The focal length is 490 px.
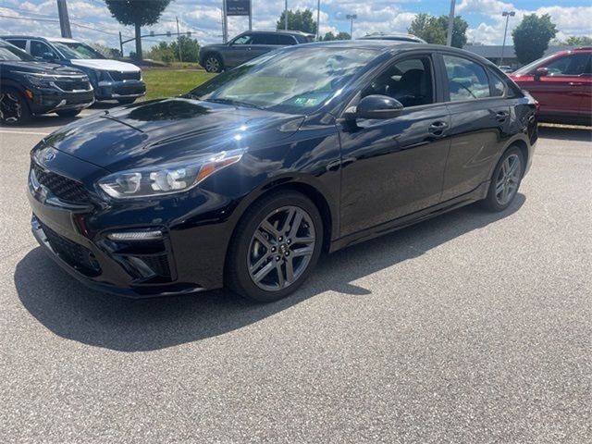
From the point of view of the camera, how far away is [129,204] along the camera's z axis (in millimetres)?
2643

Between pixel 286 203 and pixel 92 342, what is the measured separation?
54.2 inches

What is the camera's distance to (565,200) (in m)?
5.71

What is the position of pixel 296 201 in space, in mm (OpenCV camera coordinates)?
(3, -133, 3152)

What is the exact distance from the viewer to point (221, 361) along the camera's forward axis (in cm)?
262

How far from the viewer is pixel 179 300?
3.23 metres

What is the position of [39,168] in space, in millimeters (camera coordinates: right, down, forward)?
(-1656, -343, 3180)

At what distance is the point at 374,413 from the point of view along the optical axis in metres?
2.28

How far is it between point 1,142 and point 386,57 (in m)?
6.97

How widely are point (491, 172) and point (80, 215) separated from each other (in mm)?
3820

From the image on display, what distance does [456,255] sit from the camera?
4.10 m

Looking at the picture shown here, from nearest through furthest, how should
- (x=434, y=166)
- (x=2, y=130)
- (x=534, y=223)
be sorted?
(x=434, y=166) < (x=534, y=223) < (x=2, y=130)

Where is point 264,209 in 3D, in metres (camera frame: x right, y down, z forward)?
(-0.19, -0.08, 2.99)

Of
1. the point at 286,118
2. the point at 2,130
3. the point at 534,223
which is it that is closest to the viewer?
the point at 286,118

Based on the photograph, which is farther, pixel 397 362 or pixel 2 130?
pixel 2 130

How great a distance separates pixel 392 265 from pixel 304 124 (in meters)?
1.36

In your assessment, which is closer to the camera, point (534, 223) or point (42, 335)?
point (42, 335)

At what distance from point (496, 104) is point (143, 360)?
3942 millimetres

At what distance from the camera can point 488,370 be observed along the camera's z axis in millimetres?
2627

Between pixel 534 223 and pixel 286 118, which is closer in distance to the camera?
pixel 286 118

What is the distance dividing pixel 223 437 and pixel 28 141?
300 inches

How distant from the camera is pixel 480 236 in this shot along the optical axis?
4555 mm

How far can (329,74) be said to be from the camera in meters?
3.72
